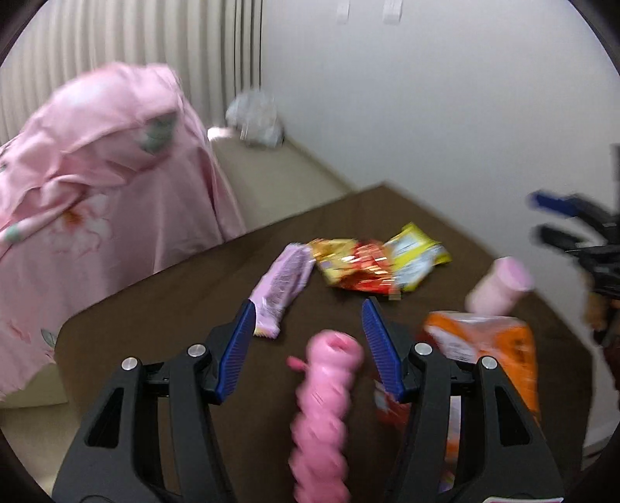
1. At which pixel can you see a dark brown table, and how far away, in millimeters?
(x=162, y=302), 189 millimetres
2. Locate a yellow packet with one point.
(x=417, y=259)
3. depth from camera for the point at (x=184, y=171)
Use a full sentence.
From the viewpoint of this photo, the point at (x=184, y=171) is 248 millimetres away.
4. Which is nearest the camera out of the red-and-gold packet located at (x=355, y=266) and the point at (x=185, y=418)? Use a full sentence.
Checking the red-and-gold packet located at (x=355, y=266) against the point at (x=185, y=418), the one with less depth is the point at (x=185, y=418).
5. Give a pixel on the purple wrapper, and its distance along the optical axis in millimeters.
(x=280, y=286), 207 millimetres
